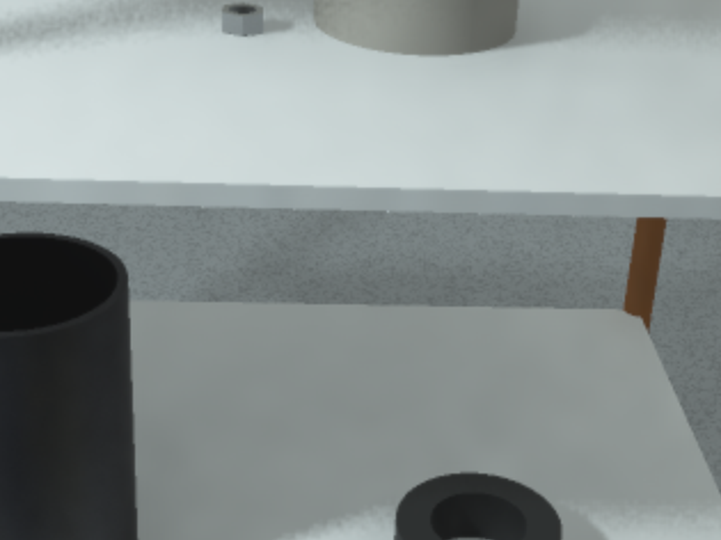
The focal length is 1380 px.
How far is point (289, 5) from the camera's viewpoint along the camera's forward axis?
1.545 feet

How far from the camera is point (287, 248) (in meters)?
1.037

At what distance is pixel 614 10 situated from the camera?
0.486 meters

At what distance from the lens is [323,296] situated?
97.3 cm

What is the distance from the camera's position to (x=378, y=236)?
41.79 inches
